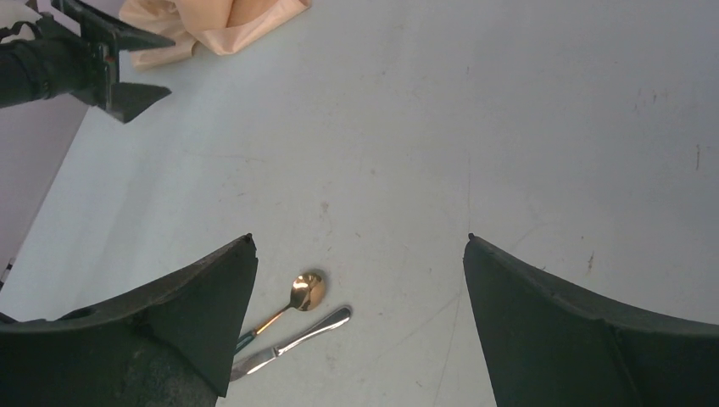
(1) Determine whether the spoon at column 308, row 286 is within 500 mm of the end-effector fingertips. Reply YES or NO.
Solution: YES.
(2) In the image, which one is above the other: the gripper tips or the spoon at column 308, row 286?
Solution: The gripper tips.
